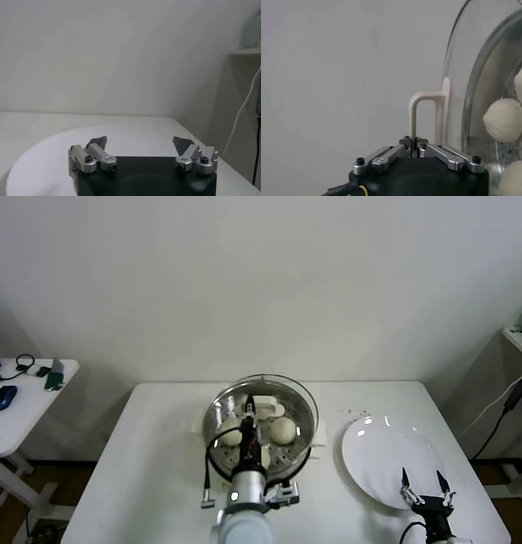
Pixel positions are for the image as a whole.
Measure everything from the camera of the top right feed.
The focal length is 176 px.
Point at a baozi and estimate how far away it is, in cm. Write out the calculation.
Location: (504, 120)
Opposite edges: (503, 98), (503, 142)
Span in the image = 142 - 98 = 44 px
Physical span ≈ 7.5 cm
Depth = focal length × physical span / span in the image = 176 × 7.5 / 44 = 30.0 cm
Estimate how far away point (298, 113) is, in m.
0.58
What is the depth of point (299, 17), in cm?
54.5
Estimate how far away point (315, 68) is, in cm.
56.5
